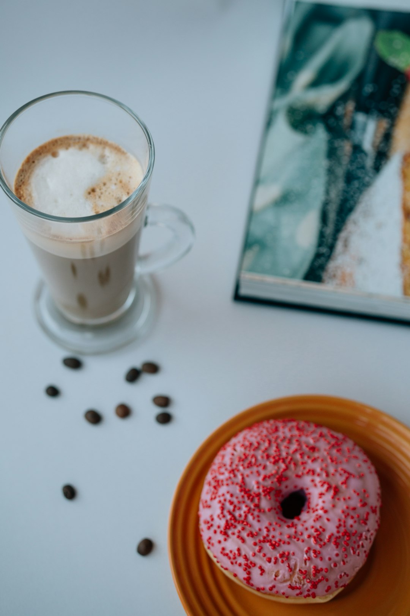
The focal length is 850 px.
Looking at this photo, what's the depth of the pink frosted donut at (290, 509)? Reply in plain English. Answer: Around 0.438 m.
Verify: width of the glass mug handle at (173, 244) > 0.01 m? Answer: Yes.
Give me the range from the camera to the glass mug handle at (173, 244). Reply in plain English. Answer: 0.482 m, roughly.
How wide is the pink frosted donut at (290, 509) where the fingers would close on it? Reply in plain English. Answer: 0.090 m wide.
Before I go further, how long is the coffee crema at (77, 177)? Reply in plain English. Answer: Roughly 0.062 m at its longest.
